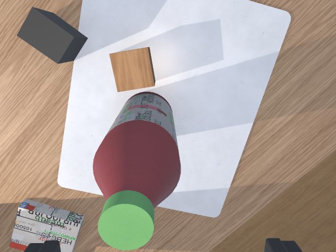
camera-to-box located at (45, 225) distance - 37.4 cm
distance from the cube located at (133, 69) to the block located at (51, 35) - 8.9 cm
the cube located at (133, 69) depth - 28.7 cm
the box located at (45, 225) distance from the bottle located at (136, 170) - 28.7 cm
